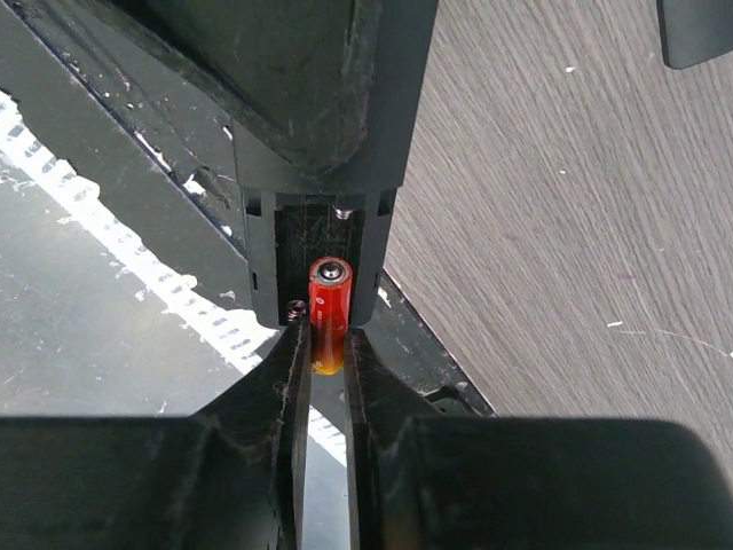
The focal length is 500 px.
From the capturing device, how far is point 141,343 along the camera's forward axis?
0.327m

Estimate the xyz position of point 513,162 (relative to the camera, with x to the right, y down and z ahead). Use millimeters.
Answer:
(73, -56, 251)

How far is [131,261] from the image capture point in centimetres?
28.9

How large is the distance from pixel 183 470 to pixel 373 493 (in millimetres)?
29

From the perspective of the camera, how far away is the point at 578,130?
0.241 meters

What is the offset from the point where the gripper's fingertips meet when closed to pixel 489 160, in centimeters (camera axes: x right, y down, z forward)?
(7.3, -7.4, 10.2)

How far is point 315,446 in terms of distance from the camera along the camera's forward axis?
38.5cm

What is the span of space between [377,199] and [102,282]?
24.8 cm

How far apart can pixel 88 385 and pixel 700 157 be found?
1.336 feet

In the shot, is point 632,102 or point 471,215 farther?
point 471,215

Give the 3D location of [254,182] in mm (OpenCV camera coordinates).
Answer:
(-25, -20, 108)

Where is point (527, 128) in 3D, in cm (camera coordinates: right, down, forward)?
(7.6, -7.0, 24.1)

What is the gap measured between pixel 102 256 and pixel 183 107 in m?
0.110

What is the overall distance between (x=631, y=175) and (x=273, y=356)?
221 millimetres

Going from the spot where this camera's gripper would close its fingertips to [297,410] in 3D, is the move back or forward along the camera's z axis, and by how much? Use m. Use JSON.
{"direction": "back", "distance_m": 0.063}

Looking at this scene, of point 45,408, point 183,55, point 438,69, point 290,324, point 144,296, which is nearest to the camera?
point 183,55

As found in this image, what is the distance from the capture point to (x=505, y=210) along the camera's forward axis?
26.7cm

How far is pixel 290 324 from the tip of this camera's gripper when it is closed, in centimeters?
1.8

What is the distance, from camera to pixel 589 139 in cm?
24.3

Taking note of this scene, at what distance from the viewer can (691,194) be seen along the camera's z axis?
25.8 centimetres

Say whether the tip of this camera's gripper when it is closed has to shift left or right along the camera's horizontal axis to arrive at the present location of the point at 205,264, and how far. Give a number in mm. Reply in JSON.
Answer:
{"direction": "left", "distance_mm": 83}

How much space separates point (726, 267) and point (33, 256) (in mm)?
401

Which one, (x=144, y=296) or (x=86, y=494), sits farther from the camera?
(x=144, y=296)

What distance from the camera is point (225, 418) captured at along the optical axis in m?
0.075

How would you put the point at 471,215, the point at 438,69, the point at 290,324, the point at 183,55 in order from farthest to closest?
1. the point at 471,215
2. the point at 438,69
3. the point at 290,324
4. the point at 183,55

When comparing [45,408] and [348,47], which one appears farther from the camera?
[45,408]

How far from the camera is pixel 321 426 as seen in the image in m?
0.370
